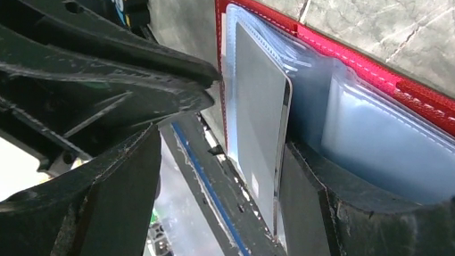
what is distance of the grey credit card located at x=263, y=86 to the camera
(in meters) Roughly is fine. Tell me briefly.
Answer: Around 0.14 m.
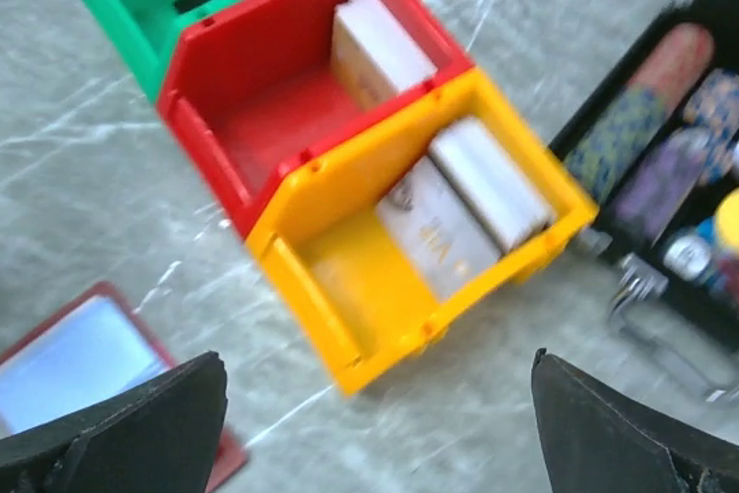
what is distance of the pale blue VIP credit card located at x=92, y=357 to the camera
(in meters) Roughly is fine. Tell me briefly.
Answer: Around 0.34 m.
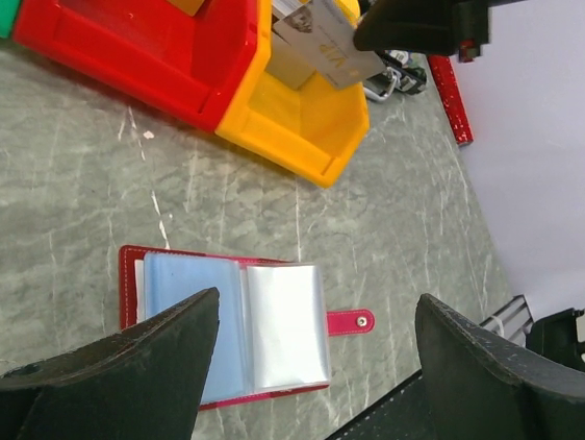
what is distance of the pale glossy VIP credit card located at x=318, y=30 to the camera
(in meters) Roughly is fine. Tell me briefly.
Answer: Around 0.31 m.
